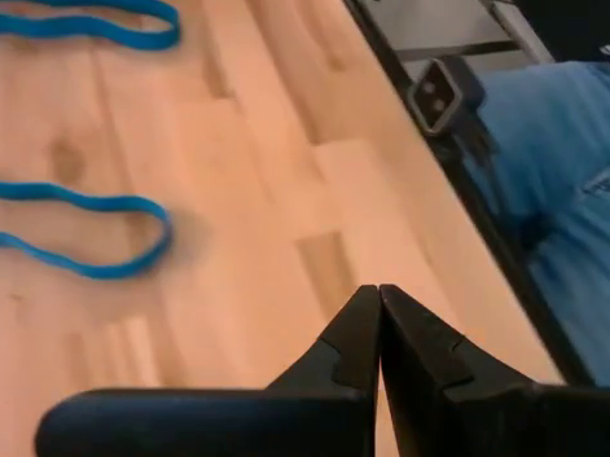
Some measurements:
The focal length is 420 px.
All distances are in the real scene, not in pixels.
The point at <325, 307> to the point at <600, 368>, how far? -> 314 mm
Tell me the distance from the camera to the point at <399, 291>. -> 99 mm
What distance separates the point at <368, 381> from the camera? -> 59 mm
I want to know how far the point at <346, 40> is from the camera. -> 374 mm
